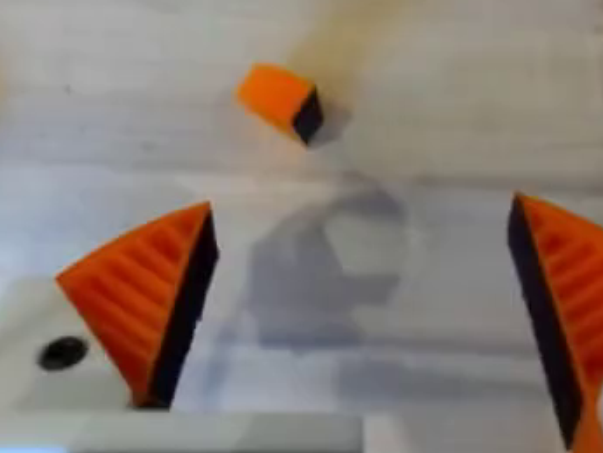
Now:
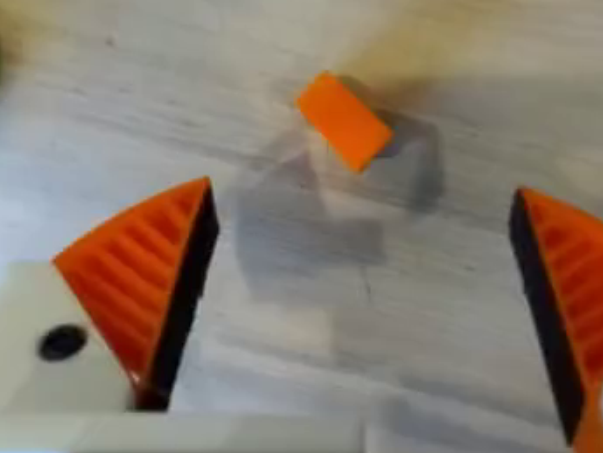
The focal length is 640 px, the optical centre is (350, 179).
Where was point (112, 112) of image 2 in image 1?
[78, 149]
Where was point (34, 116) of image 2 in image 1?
[7, 166]
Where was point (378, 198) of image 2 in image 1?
[331, 180]
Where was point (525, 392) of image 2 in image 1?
[505, 336]
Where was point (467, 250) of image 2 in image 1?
[422, 212]
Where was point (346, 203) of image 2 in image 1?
[304, 190]
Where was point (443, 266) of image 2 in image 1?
[403, 231]
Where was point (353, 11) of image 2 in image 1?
[279, 23]
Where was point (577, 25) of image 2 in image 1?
[472, 0]
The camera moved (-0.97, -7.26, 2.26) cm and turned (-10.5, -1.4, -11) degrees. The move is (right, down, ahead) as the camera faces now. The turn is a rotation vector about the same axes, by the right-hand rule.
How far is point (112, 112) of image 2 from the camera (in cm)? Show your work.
In image 1: (78, 149)
Lens distortion: small
Without the rotation = (78, 149) rotated by (10.5, 1.4, 11) degrees = (110, -21)
Shift in y = -21 - 112 = -133 px
Pixels from centre = -21 - 179 = -200 px
Depth = (focal length * move down - pixels from centre * move ahead) / shift = (640 * (-7.26) - (-200) * 2.26) / (-133) = (-4646.4 - (-452)) / (-133) = -4194.4 / (-133) = 31.5 cm
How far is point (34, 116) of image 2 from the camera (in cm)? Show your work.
In image 1: (7, 166)
Lens distortion: small
Without the rotation = (7, 166) rotated by (10.5, 1.4, 11) degrees = (37, -17)
Shift in y = -17 - 116 = -133 px
Pixels from centre = -17 - 179 = -196 px
Depth = (focal length * move down - pixels from centre * move ahead) / shift = (640 * (-7.26) - (-196) * 2.26) / (-133) = (-4646.4 - (-442.96)) / (-133) = -4203.44 / (-133) = 31.6 cm
